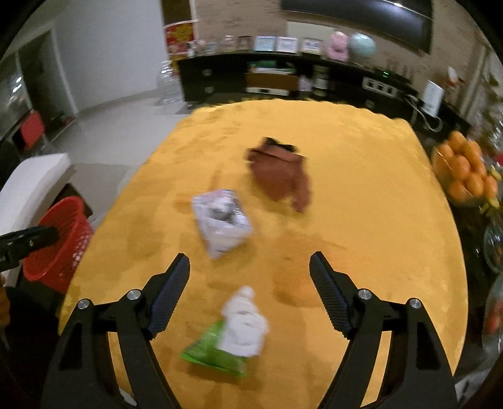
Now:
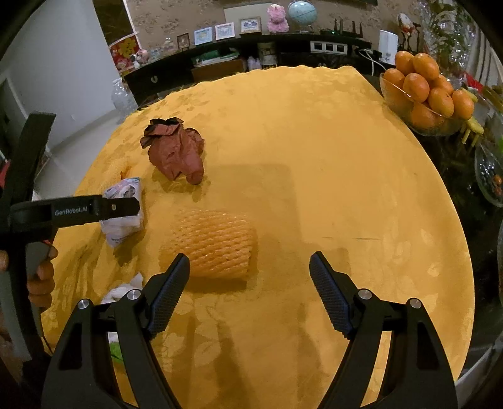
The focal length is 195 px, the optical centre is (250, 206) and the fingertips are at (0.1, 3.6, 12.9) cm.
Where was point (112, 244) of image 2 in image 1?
[212, 253]
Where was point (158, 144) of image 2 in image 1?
[267, 163]
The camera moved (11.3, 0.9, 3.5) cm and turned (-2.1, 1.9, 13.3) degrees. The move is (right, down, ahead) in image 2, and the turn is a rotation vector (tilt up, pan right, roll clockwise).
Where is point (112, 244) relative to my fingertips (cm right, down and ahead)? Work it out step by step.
In image 1: (212, 253)
Lens distortion: too large to triangulate
Depth ~ 16.5 cm
Right of the camera ~ -14.7 cm
Down from the camera ~ 4.0 cm
Offset = (right, down, depth) - fingertips = (-14.7, 4.0, 16.5) - (0.1, 3.6, 12.9) = (-14.8, 0.4, 3.6) cm
Would closing now pinch that exact spot? no
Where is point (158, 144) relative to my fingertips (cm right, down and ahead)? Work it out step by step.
In image 1: (267, 163)
Lens distortion: too large to triangulate
Depth ~ 20.1 cm
Right of the camera ~ -10.8 cm
Down from the camera ~ -7.3 cm
Offset = (right, down, depth) - fingertips = (-10.8, -7.3, 20.1) - (0.1, 3.6, 12.9) = (-10.9, -10.9, 7.2) cm
Would closing now pinch that exact spot? no
